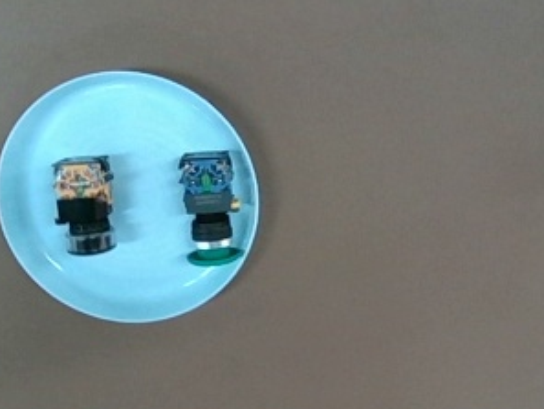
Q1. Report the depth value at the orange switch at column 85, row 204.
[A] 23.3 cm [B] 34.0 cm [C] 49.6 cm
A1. [C] 49.6 cm

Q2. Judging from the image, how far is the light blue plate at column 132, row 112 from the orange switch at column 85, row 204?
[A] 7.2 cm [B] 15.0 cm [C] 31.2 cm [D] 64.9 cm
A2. [A] 7.2 cm

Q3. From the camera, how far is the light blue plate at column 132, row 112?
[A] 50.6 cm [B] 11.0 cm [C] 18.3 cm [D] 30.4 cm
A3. [A] 50.6 cm

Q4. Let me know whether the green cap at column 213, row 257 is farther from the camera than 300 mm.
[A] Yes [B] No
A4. [A] Yes

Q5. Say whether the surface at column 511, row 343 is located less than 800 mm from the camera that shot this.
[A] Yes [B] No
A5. [A] Yes

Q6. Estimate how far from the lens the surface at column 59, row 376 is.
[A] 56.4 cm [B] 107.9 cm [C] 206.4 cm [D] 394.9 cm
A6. [A] 56.4 cm

